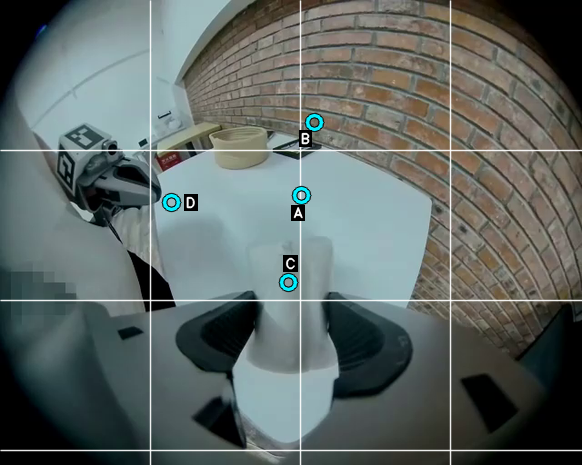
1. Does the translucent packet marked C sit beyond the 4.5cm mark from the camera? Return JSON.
{"value": true}
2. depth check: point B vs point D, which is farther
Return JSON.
{"value": "point B"}
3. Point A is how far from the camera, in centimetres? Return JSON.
{"value_cm": 29.1}
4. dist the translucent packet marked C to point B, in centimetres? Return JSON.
{"value_cm": 57.6}
